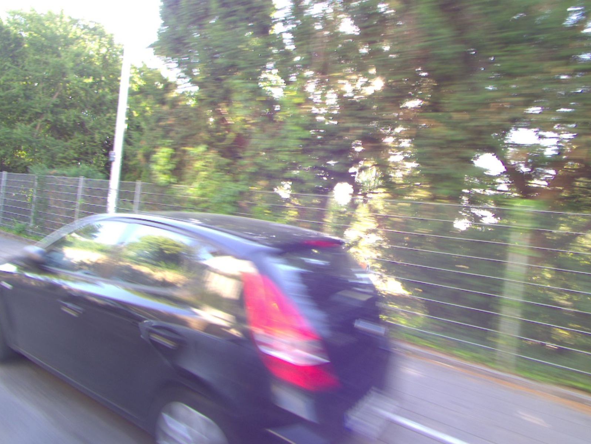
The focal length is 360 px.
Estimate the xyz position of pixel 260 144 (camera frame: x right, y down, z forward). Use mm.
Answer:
(-610, -1316, 6492)

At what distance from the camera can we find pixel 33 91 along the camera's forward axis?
14.0 m

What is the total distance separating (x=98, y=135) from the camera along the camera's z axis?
1425 cm

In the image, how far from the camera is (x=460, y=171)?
4.55m

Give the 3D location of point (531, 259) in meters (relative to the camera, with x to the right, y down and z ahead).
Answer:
(2.95, 0.45, 4.38)

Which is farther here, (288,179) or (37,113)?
(37,113)

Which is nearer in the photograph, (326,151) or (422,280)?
(422,280)

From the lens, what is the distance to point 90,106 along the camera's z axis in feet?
48.3

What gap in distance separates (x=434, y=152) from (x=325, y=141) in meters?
1.78

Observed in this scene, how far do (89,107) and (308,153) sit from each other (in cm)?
1245

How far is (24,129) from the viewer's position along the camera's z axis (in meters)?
12.7

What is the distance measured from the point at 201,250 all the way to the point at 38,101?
48.8ft

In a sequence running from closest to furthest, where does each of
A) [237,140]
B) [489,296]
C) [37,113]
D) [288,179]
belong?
[489,296]
[288,179]
[237,140]
[37,113]

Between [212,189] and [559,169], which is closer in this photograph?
[559,169]

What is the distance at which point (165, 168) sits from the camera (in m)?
7.74

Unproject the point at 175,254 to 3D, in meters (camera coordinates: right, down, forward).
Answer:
(-0.88, 0.23, 2.73)

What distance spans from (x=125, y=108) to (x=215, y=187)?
10.1ft

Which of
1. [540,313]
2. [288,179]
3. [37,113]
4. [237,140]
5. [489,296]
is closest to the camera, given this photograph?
[540,313]

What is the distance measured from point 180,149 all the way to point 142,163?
1.64 meters

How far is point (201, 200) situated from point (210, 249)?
5118 mm

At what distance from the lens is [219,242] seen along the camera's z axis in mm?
2132

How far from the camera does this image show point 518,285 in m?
4.04

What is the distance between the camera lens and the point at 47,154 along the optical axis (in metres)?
14.0
